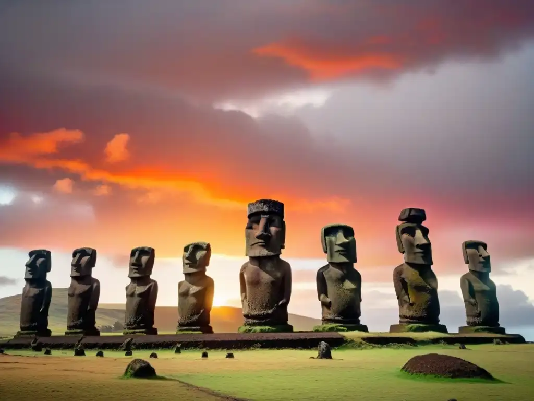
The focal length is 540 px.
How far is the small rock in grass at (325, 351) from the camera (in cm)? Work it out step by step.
Edges: (324, 341), (324, 359)
True size ~ 31.6 cm
Size in the image = 359 - 341 = 18 px
Distance = focal length * true size / size in the image = 540 * 31.6 / 18 = 948.0 cm
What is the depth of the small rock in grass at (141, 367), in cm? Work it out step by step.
Edges: (123, 374), (156, 375)
True size ~ 39.3 cm
Size in the image = sqrt((156 - 123)**2 + (375 - 374)**2) = 33 px
Distance = focal length * true size / size in the image = 540 * 39.3 / 33 = 643.1 cm
